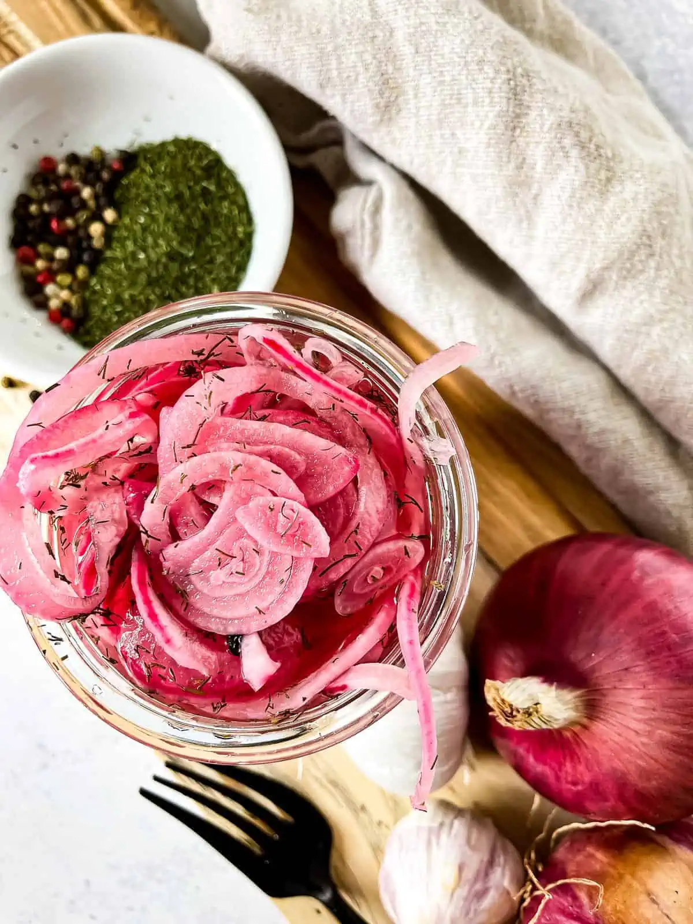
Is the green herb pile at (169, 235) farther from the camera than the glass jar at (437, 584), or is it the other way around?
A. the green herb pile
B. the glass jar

A

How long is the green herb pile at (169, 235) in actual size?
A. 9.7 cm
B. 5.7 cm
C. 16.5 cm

B

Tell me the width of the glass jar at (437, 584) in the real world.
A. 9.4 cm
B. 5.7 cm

A

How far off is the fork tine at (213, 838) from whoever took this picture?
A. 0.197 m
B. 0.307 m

B

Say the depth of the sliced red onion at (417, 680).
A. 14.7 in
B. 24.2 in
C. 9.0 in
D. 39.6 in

C

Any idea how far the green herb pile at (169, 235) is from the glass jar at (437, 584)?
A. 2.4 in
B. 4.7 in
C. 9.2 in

B

